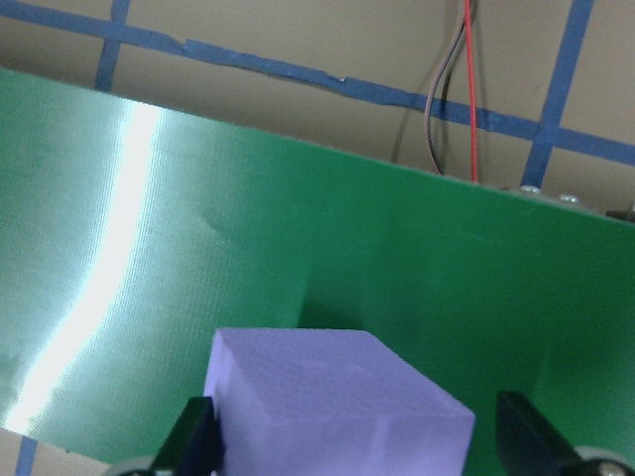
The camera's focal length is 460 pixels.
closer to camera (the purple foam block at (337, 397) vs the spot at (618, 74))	purple foam block at (337, 397)
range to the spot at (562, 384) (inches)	6.7
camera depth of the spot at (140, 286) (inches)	7.3
